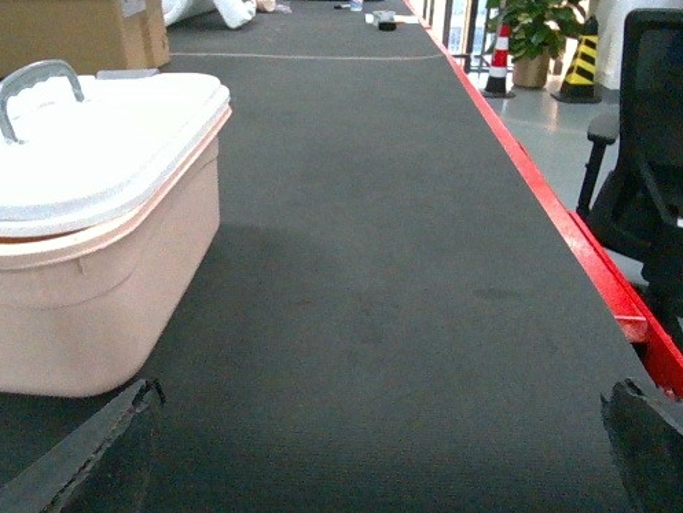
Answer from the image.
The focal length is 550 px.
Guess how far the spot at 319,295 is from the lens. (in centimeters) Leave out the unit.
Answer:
51.4
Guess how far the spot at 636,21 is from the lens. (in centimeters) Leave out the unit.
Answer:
121.1
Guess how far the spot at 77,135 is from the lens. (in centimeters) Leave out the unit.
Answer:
40.2
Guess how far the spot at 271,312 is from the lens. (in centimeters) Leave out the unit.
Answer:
48.7
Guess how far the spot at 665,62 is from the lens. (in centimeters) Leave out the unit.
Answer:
125.5
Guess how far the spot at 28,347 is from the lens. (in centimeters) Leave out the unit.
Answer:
34.7
